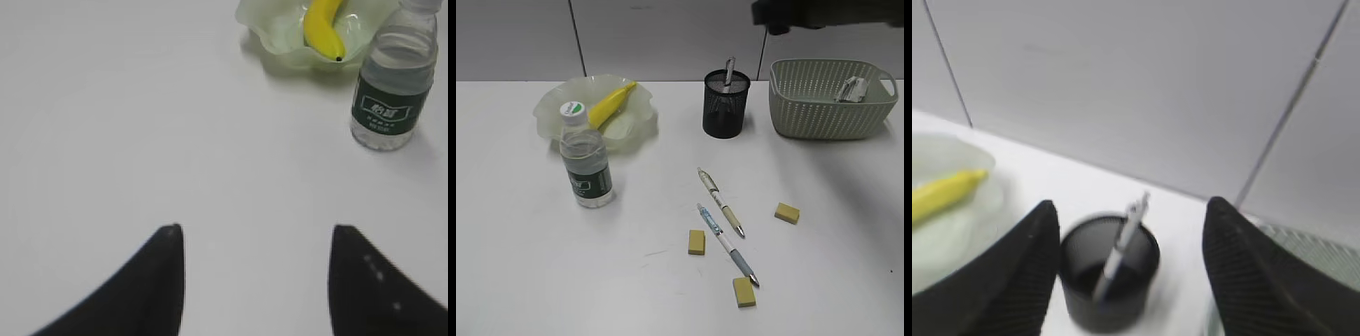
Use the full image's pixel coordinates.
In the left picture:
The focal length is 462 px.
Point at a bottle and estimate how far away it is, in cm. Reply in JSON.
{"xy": [396, 80], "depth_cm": 39.9}
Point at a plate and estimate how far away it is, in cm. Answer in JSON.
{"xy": [269, 4], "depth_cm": 60.5}
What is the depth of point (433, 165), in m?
0.45
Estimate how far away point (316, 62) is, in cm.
51.5
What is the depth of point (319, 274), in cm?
37.7
